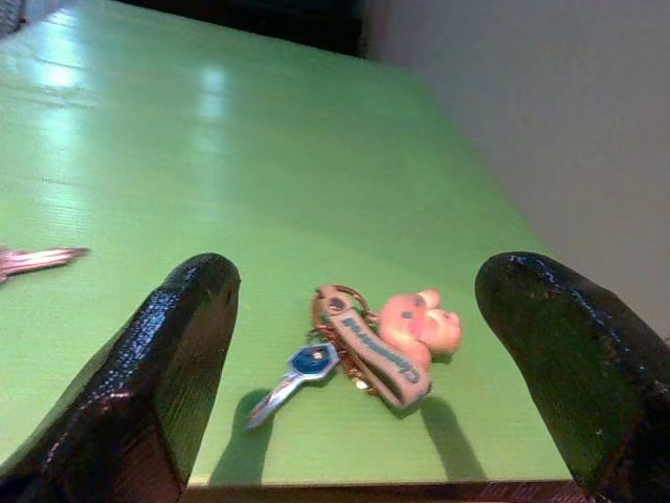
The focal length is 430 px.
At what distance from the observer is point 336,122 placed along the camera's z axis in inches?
15.29

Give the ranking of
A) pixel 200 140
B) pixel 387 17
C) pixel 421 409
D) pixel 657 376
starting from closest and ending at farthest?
1. pixel 657 376
2. pixel 421 409
3. pixel 200 140
4. pixel 387 17

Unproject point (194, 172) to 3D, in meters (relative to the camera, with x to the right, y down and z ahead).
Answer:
(-0.087, -0.046, 0.258)

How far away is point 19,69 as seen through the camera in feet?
1.029

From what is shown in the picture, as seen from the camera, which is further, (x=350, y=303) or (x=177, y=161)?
(x=177, y=161)

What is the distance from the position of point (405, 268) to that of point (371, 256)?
0.066 ft

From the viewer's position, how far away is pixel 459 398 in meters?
0.166

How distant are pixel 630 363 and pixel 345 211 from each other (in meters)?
0.212

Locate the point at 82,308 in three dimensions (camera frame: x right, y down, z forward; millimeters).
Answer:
(-97, 24, 159)

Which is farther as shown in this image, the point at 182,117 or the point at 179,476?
the point at 182,117

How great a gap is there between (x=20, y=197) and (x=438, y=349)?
20.9 centimetres

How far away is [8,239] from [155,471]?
0.165 m

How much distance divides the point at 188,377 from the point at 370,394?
0.103m

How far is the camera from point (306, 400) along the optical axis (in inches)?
5.98

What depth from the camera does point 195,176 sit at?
0.254 m

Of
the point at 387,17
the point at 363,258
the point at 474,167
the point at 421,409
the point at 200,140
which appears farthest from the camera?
the point at 387,17

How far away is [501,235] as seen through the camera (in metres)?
0.287

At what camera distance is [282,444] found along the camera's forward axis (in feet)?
0.452

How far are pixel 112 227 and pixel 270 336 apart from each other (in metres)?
0.098

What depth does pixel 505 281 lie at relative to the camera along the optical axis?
92 mm

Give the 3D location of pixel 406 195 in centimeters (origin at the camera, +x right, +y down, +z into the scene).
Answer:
(5.3, -3.7, 30.2)

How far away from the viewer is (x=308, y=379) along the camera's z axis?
156 millimetres

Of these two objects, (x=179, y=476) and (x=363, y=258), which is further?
(x=363, y=258)
